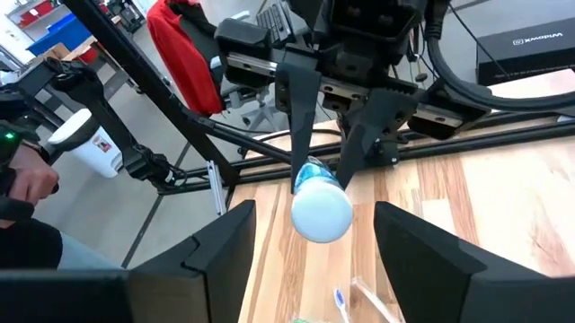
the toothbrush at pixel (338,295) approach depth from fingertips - 287 millimeters
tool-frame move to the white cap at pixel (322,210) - 2 millimeters right, then 4 millimeters up, then 6 millimeters back
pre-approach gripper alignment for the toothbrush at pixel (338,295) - 75 millimeters right, then 327 millimeters down
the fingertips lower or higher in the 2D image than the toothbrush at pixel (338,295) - higher
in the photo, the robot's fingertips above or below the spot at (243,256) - above
